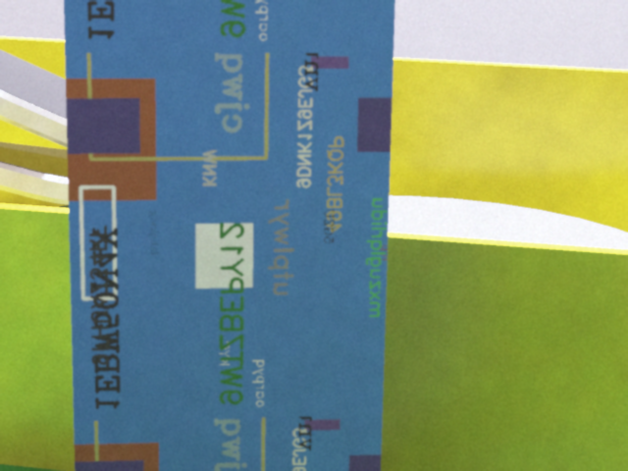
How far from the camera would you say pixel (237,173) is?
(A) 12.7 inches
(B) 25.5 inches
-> A
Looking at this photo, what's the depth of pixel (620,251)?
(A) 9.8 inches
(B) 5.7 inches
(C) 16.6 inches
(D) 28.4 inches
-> C
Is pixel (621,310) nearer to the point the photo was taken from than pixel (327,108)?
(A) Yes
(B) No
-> B
